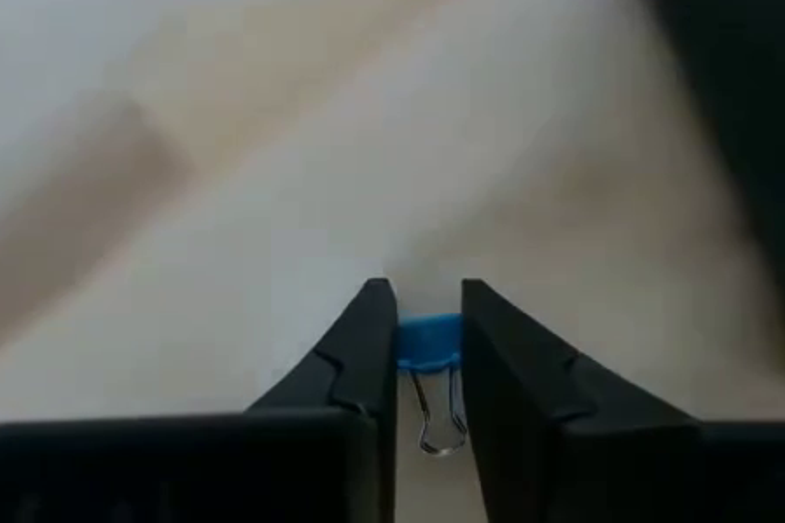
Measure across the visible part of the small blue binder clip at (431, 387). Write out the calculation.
True size ≈ 2.4 cm
Opposite edges: (427, 317), (436, 455)
Apparent size = sqrt((436 - 427)^2 + (455 - 317)^2) = 138 px
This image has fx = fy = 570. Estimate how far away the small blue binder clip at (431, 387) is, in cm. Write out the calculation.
Distance from the camera = focal length * true size / apparent size = 570 * 2.4 / 138 = 9.9 cm
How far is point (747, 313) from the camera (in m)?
0.103
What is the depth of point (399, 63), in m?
0.127
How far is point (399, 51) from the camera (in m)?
0.128
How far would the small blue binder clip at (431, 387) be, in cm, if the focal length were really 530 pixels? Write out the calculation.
Distance from the camera = focal length * true size / apparent size = 530 * 2.4 / 138 = 9.2 cm
